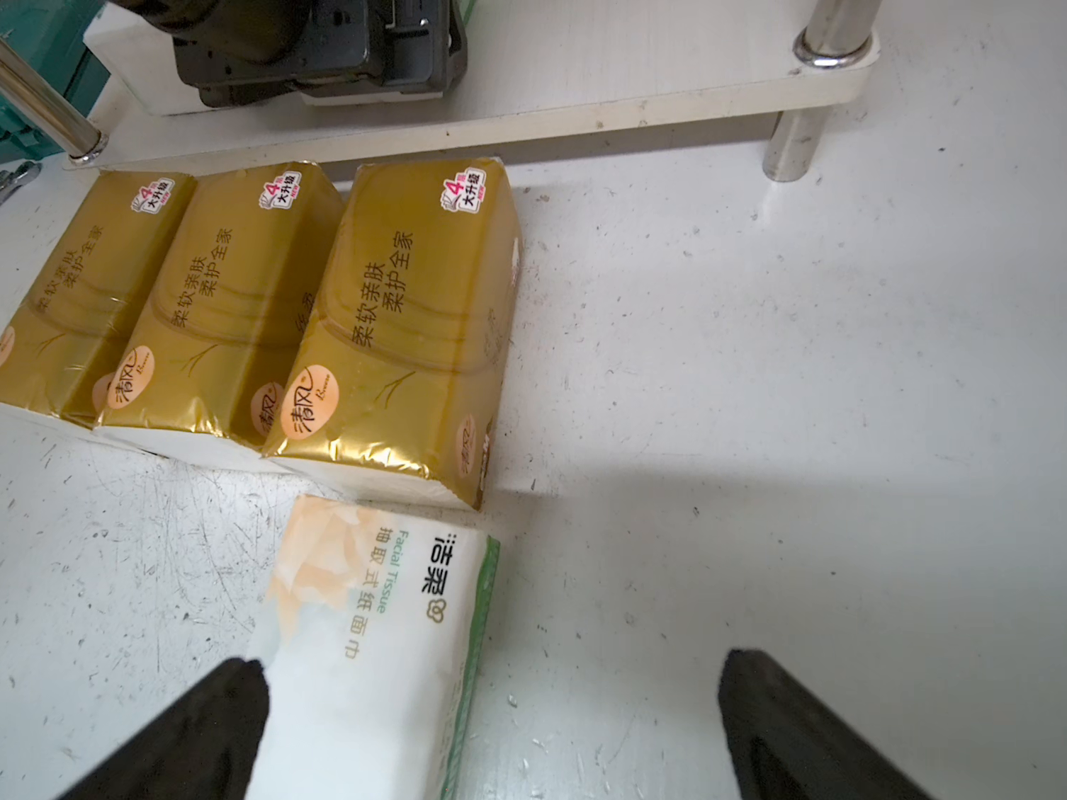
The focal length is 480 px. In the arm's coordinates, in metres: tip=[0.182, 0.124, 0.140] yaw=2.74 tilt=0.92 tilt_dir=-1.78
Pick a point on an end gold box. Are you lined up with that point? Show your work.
End gold box: at (384, 426)
Spot straight below the gripper: (555, 667)
Error right in the picture ≈ -0.058 m
Error up in the picture ≈ 0.085 m
Picture right, in the arm's axes = (cos(yaw), sin(yaw)) = (cos(2.74), sin(2.74)) = (-0.920, 0.391)
Picture up, in the arm's axes = (-sin(yaw), cos(yaw)) = (-0.391, -0.920)
Move = error right × picture right + error up × picture up = -0.058 × (-0.920, 0.391) + 0.085 × (-0.391, -0.920) = (0.020, -0.101) m
Goal = tip + move = (0.182, 0.124) + (0.020, -0.101) = (0.202, 0.023) m
Distance to move = √(0.020² + (-0.101)²) = 0.103 m
Lined up (within 0.02 m)? 0.103 ≥ 0.02, so no
